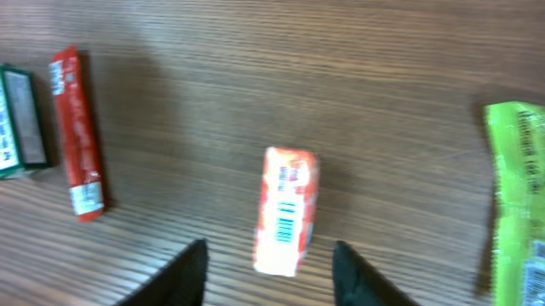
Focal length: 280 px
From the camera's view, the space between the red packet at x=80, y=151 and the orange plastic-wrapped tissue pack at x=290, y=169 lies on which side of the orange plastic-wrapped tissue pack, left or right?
left

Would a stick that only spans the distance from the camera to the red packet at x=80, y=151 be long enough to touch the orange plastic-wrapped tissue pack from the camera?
yes

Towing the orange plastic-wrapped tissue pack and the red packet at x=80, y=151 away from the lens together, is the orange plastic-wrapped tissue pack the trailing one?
yes

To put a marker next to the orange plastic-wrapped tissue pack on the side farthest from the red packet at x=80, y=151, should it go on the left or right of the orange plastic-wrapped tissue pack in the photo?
right

